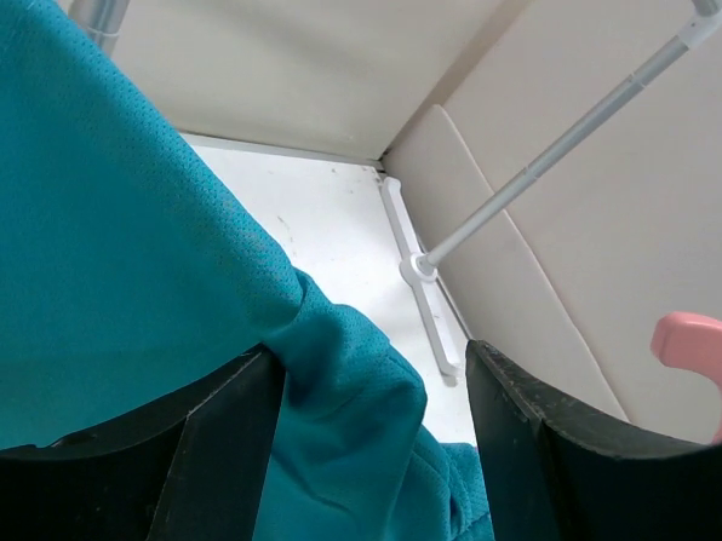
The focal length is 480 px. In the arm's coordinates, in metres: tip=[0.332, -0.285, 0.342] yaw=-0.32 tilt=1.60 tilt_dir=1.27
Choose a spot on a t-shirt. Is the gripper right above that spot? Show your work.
T-shirt: pixel (351, 460)
Going straight down, the gripper lands at: (372, 348)
Gap right in the image ≈ 0.008 m, ignoring height (the point only appears left of the landing spot because of the viewpoint)
Gap up in the image ≈ -0.028 m
Image right, in the arm's axes = (cos(yaw), sin(yaw)) = (cos(-0.32), sin(-0.32)) = (0.949, -0.315)
Image up, in the arm's axes = (-sin(yaw), cos(yaw)) = (0.315, 0.949)
Move = gap right * image right + gap up * image up = 0.008 * (0.949, -0.315) + (-0.028) * (0.315, 0.949) = (-0.001, -0.029) m
Target = tip + move = (0.332, -0.285) + (-0.001, -0.029) = (0.331, -0.314) m
Distance to move = sqrt((-0.001)^2 + (-0.029)^2) = 0.029 m
Lined up (within 0.02 m)? 0.029 >= 0.02, so no
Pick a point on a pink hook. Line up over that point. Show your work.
Pink hook: pixel (715, 363)
Going straight down, the gripper lands at: (372, 348)
Gap right in the image ≈ 0.070 m
Gap up in the image ≈ -0.014 m
Image right, in the arm's axes = (cos(yaw), sin(yaw)) = (cos(-0.32), sin(-0.32)) = (0.949, -0.315)
Image up, in the arm's axes = (-sin(yaw), cos(yaw)) = (0.315, 0.949)
Move = gap right * image right + gap up * image up = 0.070 * (0.949, -0.315) + (-0.014) * (0.315, 0.949) = (0.062, -0.035) m
Target = tip + move = (0.332, -0.285) + (0.062, -0.035) = (0.394, -0.320) m
Distance to move = sqrt(0.062^2 + (-0.035)^2) = 0.071 m
Lined up before moving (within 0.02 m)? 0.071 >= 0.02, so no
